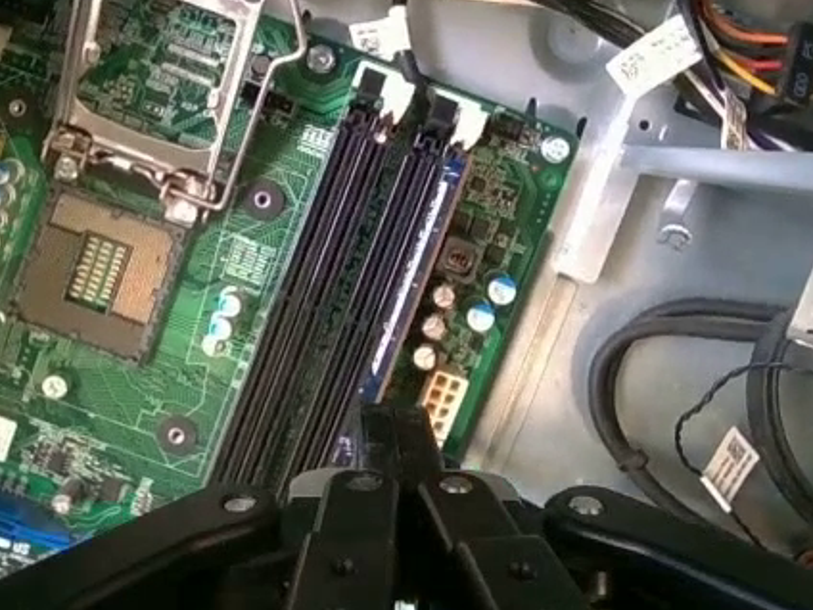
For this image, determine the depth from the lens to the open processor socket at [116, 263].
About 22.0 cm.

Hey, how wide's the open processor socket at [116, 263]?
About 4.1 cm.

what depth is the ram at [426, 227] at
About 19.7 cm.

